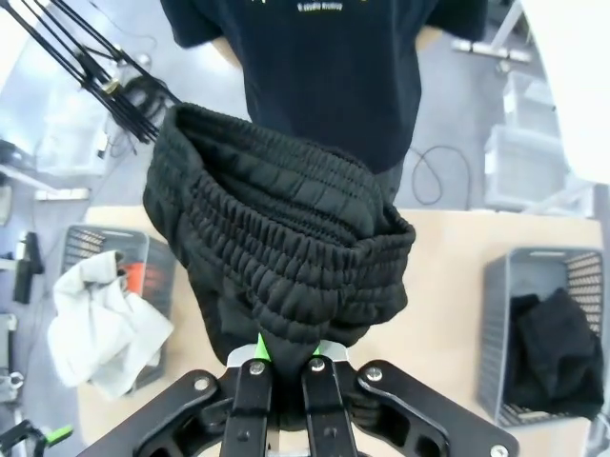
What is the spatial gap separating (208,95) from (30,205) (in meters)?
1.437

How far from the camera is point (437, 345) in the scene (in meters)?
0.584

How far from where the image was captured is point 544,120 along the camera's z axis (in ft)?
4.876

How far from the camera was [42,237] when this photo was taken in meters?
1.743

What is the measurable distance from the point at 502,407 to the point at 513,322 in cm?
16.1

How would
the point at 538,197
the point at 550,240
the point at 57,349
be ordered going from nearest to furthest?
1. the point at 57,349
2. the point at 550,240
3. the point at 538,197

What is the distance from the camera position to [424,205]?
1508 millimetres

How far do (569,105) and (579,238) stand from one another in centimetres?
33.0

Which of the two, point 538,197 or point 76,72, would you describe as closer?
point 76,72

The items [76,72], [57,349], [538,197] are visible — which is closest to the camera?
[57,349]

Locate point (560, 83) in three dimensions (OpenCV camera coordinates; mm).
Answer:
(639, -382, 635)

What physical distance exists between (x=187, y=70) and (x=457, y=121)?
5.016 feet

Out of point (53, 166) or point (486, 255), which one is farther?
point (53, 166)

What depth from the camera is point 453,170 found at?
1.518 metres

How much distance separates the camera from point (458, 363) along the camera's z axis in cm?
57.2

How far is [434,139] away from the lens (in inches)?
61.36

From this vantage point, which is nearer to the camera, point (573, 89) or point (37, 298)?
point (573, 89)

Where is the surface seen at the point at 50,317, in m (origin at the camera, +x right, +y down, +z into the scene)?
(-1.513, 0.485, 1.640)

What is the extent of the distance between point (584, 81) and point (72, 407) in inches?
105.46

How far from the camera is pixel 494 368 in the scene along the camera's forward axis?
0.481m

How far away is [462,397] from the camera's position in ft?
1.832

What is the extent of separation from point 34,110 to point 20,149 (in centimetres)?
33.2

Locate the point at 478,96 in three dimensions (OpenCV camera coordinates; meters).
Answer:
(0.919, -0.737, 1.571)
